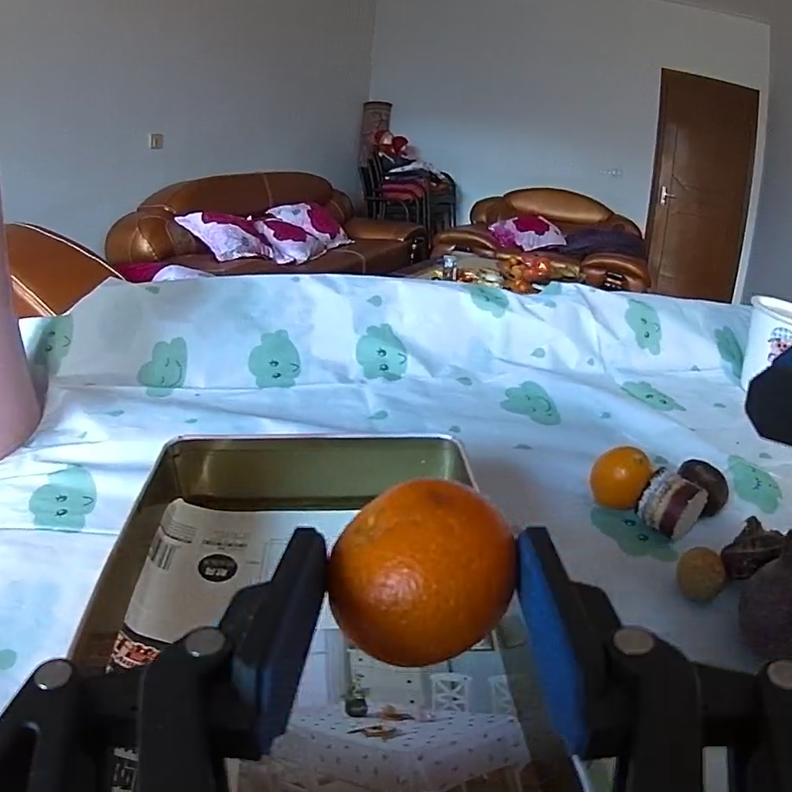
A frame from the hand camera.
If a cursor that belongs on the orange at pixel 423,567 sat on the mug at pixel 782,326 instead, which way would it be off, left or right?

right

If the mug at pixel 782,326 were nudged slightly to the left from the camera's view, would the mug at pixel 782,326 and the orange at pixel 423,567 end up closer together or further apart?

closer together

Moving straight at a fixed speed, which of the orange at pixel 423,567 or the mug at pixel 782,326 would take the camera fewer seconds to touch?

the orange

